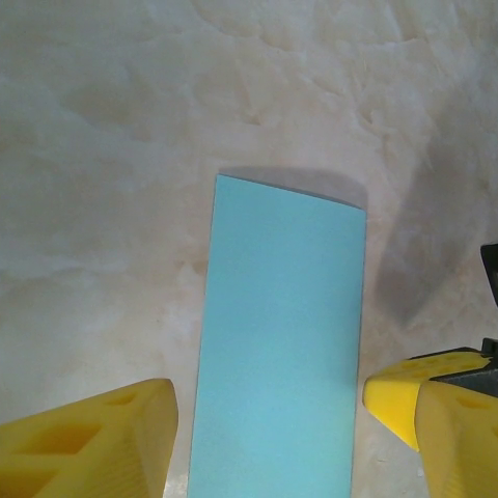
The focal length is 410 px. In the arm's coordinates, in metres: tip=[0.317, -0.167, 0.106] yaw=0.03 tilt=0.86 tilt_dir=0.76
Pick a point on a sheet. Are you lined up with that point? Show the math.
Sheet: at (278, 342)
Where the gripper would land if it went straight down: (145, 350)
Offset right in the picture: about 0.067 m
Offset up in the picture: about -0.003 m
Picture right, in the arm's axes = (cos(yaw), sin(yaw)) = (cos(0.03), sin(0.03)) = (1.000, 0.030)
Picture up, in the arm's axes = (-sin(yaw), cos(yaw)) = (-0.030, 1.000)
Move = offset right * picture right + offset up * picture up = 0.067 * (1.000, 0.030) + (-0.003) * (-0.030, 1.000) = (0.067, -0.001) m
New position = tip + move = (0.317, -0.167) + (0.067, -0.001) = (0.384, -0.168) m
Length of the move = sqrt(0.067^2 + (-0.001)^2) = 0.067 m
Lined up (within 0.02 m)? 0.067 >= 0.02, so no
